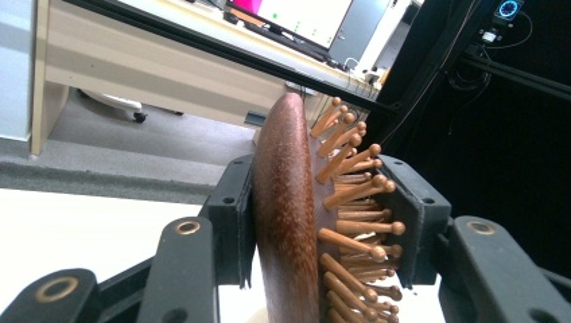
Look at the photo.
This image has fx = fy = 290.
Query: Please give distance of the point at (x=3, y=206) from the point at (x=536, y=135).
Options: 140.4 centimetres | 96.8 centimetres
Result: 140.4 centimetres
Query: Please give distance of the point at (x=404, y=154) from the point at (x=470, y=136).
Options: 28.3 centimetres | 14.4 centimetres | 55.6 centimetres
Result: 28.3 centimetres
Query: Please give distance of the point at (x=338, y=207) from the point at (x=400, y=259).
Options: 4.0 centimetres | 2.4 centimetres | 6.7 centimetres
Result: 2.4 centimetres
